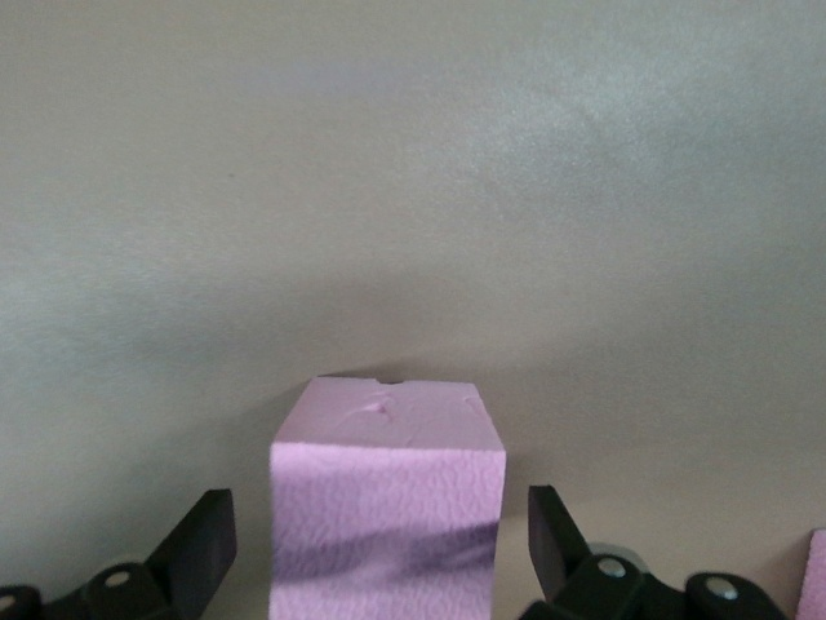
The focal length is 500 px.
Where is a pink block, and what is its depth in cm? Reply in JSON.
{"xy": [389, 472], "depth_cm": 12.6}
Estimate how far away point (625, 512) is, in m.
0.198
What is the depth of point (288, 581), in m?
0.130
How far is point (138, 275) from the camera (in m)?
0.178
